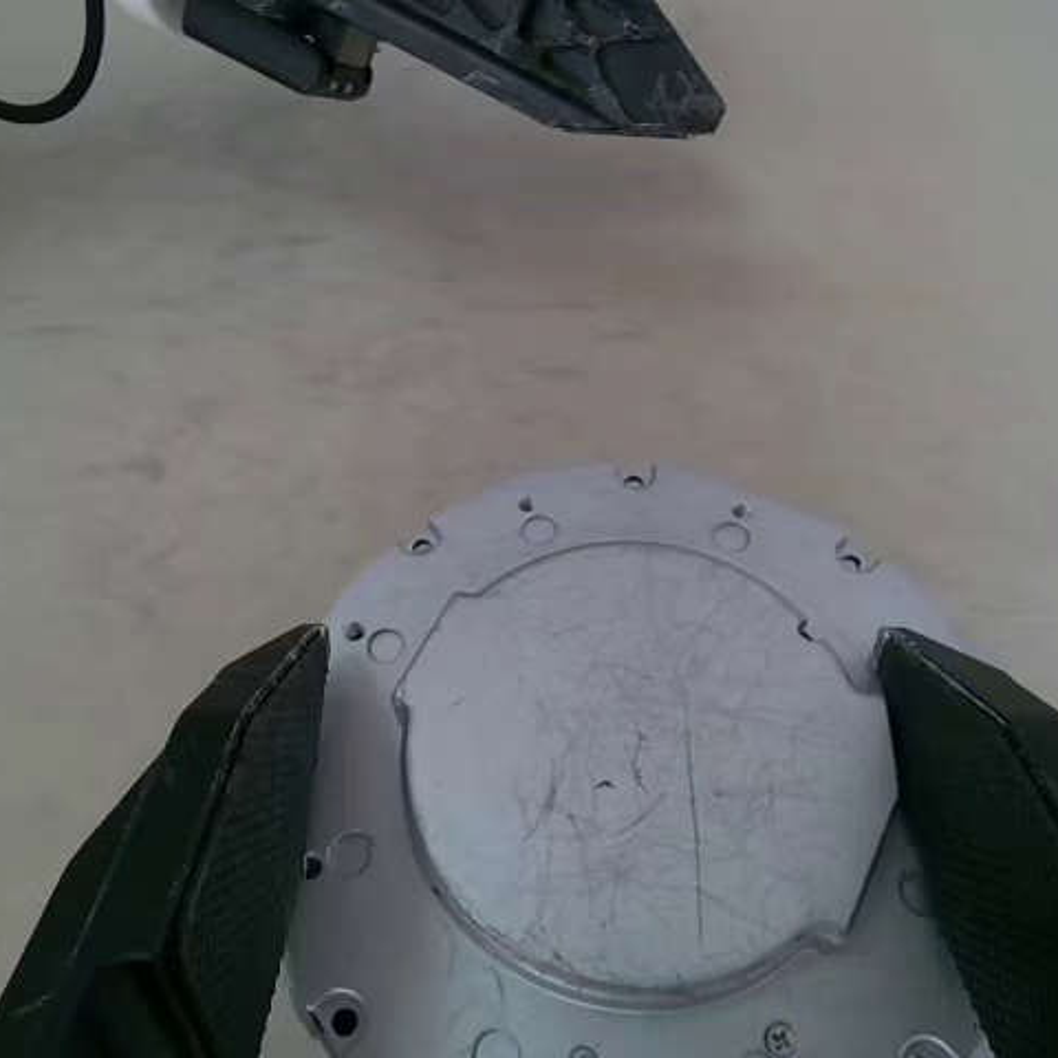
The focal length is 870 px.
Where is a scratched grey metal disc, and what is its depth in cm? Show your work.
Position in the image: (609, 836)
Opposite edges: (320, 761), (891, 761)
Size in the image = 891 − 320 = 571 px
Physical size ≈ 6.3 cm
Depth = focal length × physical size ÷ size in the image = 870 × 6.3 ÷ 571 = 9.6 cm
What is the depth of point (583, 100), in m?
0.140
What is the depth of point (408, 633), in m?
0.106
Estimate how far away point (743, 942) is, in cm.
8.4
